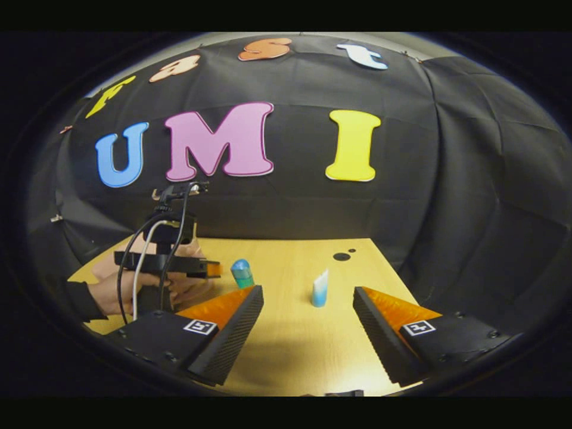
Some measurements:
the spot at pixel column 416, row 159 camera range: 57.3 cm
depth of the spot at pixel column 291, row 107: 51.5 cm
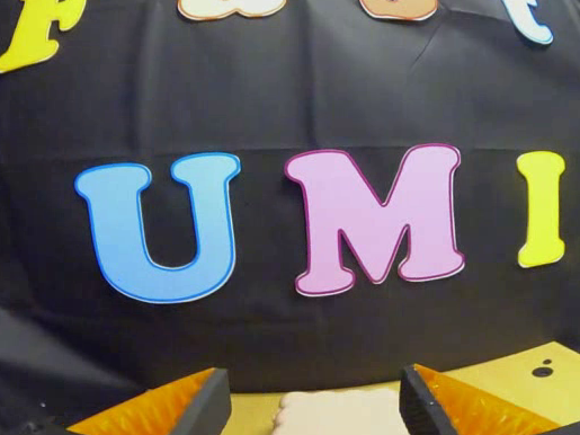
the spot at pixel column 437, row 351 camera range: 71.9 cm
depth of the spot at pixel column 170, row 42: 64.2 cm
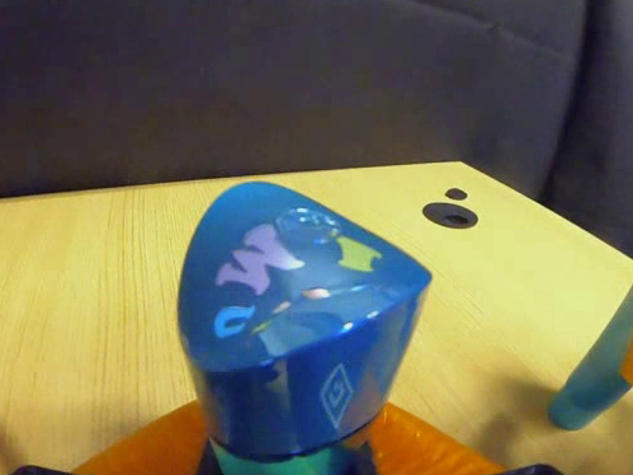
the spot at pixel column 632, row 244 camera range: 50.9 cm
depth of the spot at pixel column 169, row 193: 35.2 cm
